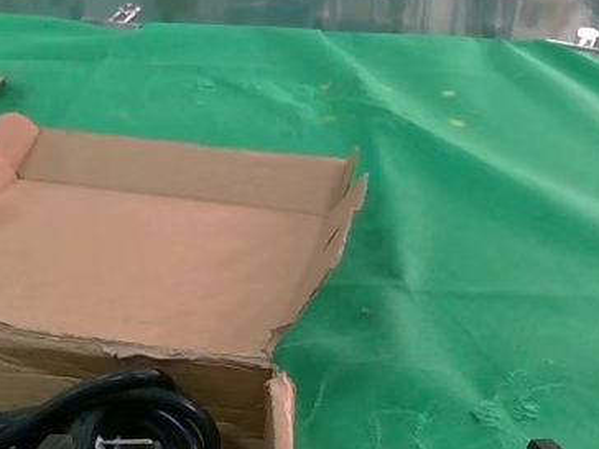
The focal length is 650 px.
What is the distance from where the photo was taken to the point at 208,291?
314 millimetres

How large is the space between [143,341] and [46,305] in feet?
0.194

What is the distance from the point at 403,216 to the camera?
42.1 centimetres

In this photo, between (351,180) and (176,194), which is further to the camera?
(176,194)

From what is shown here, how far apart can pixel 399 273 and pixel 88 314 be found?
17.6 cm

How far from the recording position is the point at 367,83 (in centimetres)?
58.7

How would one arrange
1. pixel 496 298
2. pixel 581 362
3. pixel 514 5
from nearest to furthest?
pixel 581 362, pixel 496 298, pixel 514 5

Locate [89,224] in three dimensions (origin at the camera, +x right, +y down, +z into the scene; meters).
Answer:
(-0.127, 0.000, 0.387)

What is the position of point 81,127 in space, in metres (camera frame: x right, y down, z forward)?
(-0.177, -0.079, 0.514)

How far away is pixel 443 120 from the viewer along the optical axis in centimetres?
53.2

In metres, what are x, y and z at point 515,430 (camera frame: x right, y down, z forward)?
(0.095, 0.090, 0.290)

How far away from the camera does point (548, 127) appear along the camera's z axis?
52.3 cm

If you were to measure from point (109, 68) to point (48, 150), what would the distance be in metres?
0.177

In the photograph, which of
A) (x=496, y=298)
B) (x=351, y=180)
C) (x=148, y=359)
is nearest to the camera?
(x=148, y=359)

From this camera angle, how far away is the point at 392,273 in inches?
14.80

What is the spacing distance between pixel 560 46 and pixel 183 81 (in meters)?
0.389

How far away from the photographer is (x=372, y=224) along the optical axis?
41.5 cm

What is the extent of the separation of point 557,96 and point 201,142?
0.316 m

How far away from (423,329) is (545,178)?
0.610ft

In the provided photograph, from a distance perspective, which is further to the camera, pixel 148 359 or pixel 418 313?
pixel 418 313

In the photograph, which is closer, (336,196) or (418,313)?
(418,313)

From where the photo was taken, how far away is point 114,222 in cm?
38.9

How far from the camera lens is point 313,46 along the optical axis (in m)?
0.659
